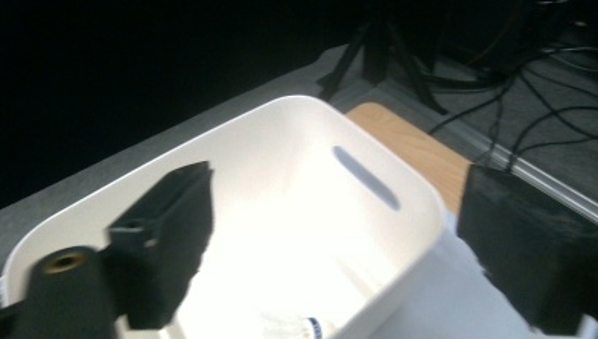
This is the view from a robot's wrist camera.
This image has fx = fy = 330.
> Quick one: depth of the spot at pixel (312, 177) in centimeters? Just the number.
35.6
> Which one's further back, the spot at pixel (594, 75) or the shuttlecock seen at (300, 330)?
spot at pixel (594, 75)
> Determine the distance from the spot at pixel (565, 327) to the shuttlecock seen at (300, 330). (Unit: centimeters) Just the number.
26.7
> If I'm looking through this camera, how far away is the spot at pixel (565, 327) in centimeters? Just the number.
6.7
